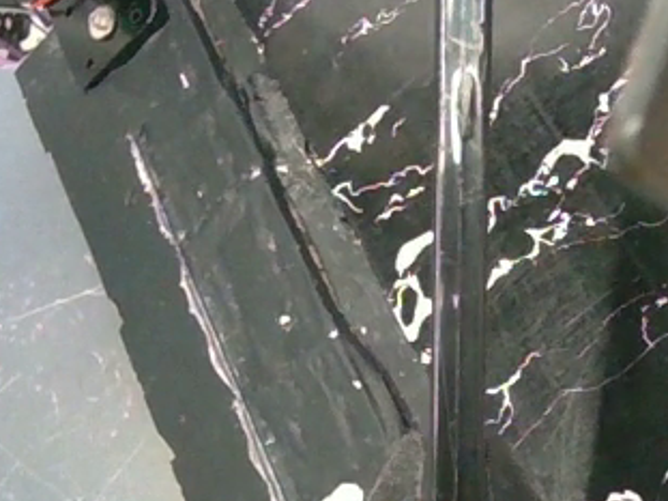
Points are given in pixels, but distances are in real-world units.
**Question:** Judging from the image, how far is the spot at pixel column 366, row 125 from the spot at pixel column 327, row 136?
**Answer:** It's about 0.022 meters.

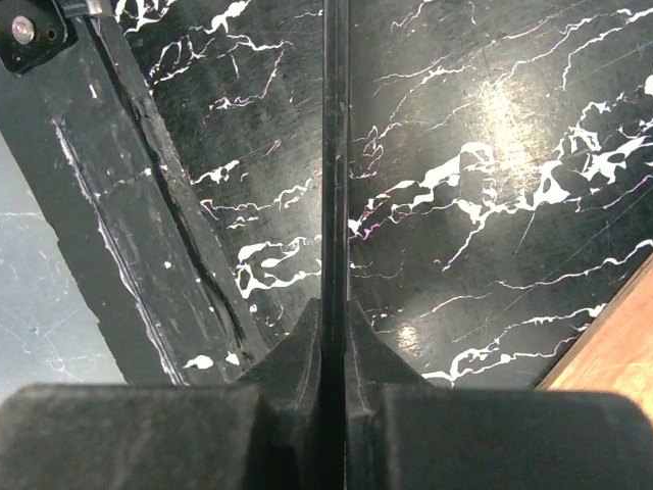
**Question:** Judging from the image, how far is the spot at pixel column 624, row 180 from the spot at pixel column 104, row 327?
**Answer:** It's about 0.429 meters.

